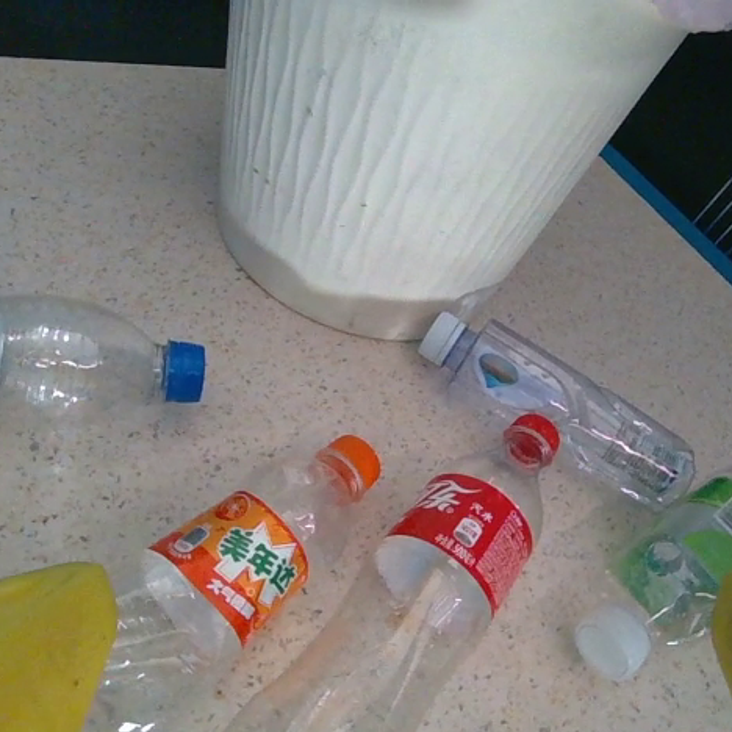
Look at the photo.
Suppose a pointer is wrongly resting on the red-label bottle at pixel [460, 540] instead of the orange-label bottle at pixel [232, 563]. To fix it, should it slide right or left in the picture? left
Which way must the camera pan, left or right, for the orange-label bottle at pixel [232, 563] to arrive at the middle of the frame? left
